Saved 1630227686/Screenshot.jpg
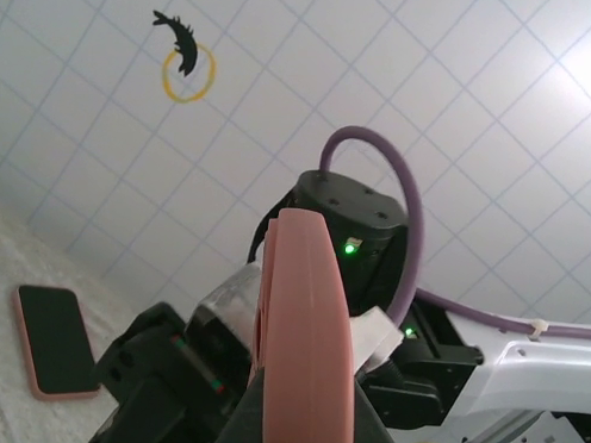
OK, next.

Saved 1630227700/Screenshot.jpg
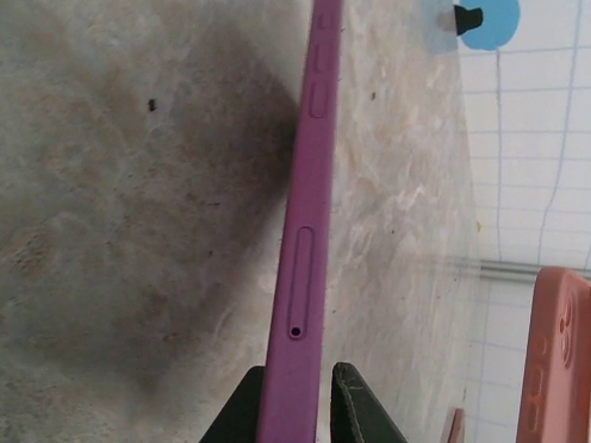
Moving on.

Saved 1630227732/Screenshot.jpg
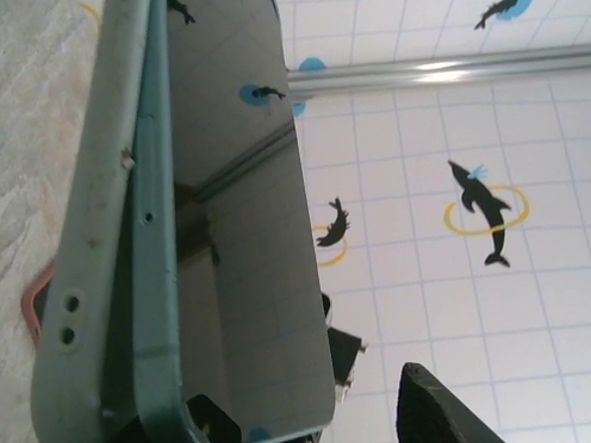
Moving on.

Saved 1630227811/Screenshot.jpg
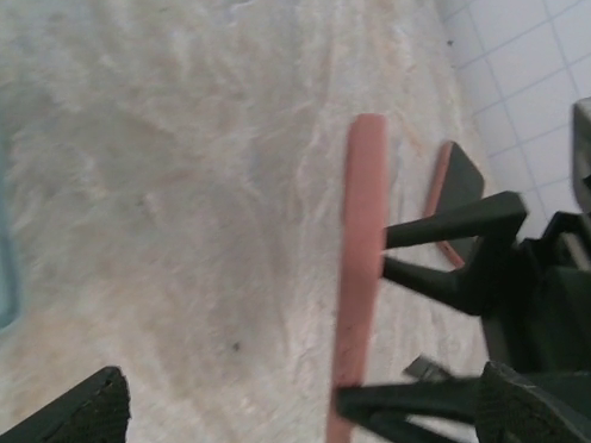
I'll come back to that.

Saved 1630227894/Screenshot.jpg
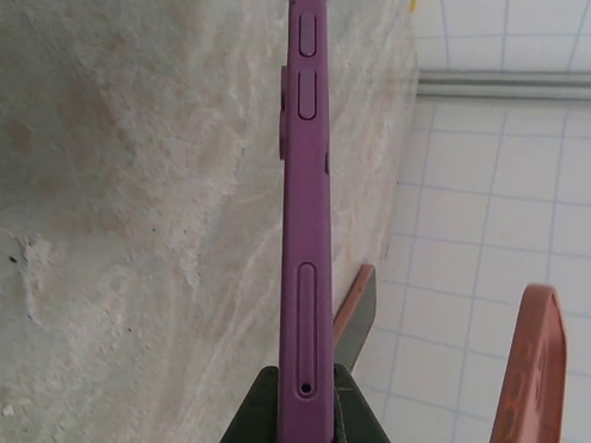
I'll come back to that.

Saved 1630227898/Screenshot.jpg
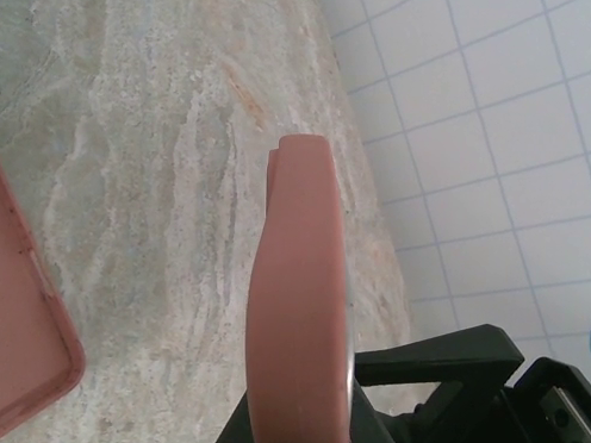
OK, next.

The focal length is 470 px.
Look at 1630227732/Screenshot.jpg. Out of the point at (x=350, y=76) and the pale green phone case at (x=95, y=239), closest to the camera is the pale green phone case at (x=95, y=239).
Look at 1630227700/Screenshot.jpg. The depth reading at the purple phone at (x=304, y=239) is 8 cm.
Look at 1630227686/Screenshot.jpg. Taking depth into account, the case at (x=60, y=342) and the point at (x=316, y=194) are 42 cm apart.
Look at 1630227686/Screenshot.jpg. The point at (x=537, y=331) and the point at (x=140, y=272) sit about 57 cm from each other.
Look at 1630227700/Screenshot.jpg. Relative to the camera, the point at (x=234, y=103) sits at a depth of 13 cm.
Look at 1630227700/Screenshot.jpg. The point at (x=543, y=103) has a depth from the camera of 55 cm.
